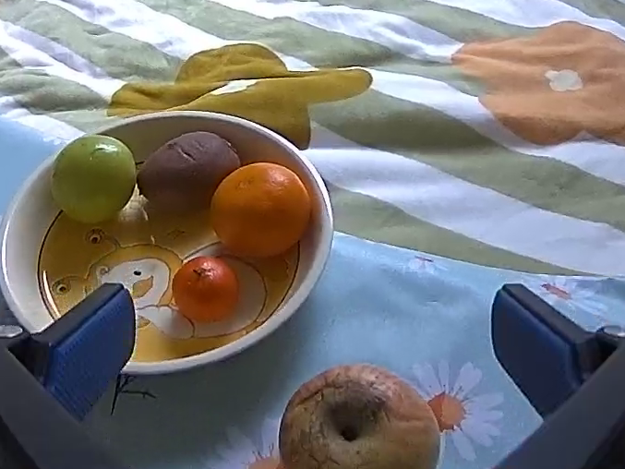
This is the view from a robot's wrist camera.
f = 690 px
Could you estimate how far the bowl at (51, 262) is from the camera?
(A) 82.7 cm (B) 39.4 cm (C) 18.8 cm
B

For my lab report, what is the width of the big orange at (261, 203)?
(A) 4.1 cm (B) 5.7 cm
B

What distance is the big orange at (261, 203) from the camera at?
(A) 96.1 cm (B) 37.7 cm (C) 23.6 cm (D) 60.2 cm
B

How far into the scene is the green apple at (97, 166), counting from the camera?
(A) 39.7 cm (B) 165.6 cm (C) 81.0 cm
A

